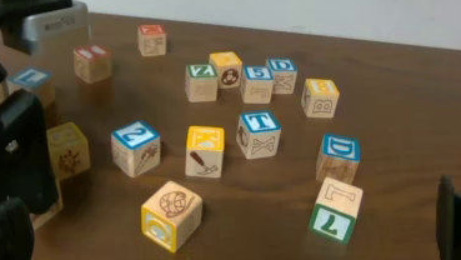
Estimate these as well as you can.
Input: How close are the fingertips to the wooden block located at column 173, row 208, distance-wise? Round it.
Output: It measures 7 inches.
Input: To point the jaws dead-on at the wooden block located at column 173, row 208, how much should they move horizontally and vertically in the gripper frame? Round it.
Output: Shift 2 inches left and 4 inches down.
